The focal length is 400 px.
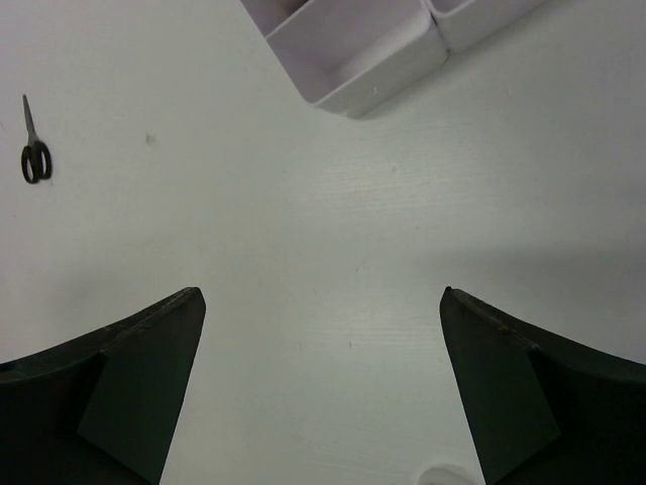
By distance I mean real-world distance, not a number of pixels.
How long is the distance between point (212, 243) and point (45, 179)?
0.293 m

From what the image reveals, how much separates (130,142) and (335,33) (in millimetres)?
281

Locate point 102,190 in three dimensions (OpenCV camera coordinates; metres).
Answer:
(-0.263, -0.061, 0.478)

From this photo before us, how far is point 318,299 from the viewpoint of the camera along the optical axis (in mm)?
361

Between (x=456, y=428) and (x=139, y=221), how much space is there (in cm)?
38.6

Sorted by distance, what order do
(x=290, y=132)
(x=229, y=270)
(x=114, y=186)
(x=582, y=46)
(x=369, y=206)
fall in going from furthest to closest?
(x=114, y=186), (x=229, y=270), (x=290, y=132), (x=369, y=206), (x=582, y=46)

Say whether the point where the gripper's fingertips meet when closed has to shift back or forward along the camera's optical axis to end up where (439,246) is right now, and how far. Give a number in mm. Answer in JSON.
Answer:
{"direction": "forward", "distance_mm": 159}

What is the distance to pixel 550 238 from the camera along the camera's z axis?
27.4 cm

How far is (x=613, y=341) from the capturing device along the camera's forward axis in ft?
0.864

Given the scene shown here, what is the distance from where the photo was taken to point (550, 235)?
0.274 metres

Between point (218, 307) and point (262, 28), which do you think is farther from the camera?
point (218, 307)

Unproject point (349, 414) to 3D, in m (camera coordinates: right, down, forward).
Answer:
(0.027, 0.158, 0.360)

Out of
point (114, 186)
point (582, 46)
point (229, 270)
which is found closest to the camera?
point (582, 46)

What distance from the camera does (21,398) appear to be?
2.41 inches

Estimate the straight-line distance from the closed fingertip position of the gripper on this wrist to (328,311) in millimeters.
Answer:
214

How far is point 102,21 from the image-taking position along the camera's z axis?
1.464 ft

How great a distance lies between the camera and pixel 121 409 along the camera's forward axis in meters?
0.091

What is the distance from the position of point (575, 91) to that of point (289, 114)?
218mm

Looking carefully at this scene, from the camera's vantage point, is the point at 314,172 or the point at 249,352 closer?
the point at 314,172

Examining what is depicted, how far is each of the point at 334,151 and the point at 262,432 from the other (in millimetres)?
292

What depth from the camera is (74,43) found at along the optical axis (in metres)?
0.472

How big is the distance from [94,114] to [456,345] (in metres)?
0.497

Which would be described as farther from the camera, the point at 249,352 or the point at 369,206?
the point at 249,352

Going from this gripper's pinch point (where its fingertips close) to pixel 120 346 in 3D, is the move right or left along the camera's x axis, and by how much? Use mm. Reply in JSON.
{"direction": "left", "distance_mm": 46}

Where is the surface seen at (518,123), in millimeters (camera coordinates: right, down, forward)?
(139, -82, 275)

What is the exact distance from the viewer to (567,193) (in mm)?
266

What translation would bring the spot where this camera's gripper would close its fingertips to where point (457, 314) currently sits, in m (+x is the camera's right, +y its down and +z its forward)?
(0.045, 0.003, -0.020)
